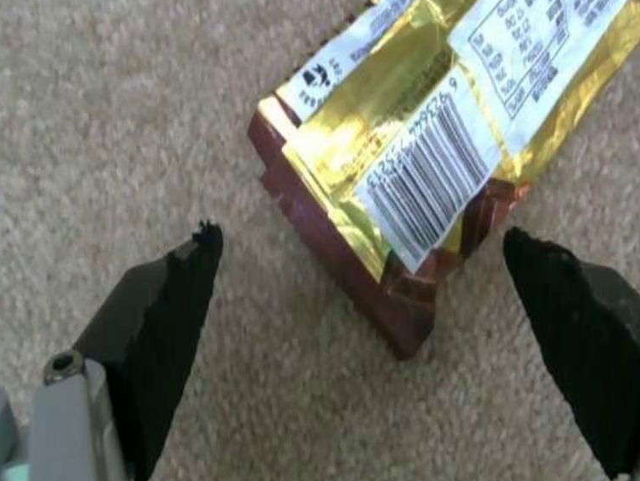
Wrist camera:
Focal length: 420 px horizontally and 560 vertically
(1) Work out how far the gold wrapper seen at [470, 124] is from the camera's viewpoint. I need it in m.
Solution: 0.119 m
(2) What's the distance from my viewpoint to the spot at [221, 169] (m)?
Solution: 0.132 m
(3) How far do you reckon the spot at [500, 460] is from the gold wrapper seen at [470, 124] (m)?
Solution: 0.079 m
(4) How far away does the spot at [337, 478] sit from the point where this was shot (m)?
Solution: 0.125 m
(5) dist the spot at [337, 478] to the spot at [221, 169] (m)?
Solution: 0.080 m
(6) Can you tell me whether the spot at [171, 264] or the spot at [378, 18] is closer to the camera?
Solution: the spot at [171, 264]
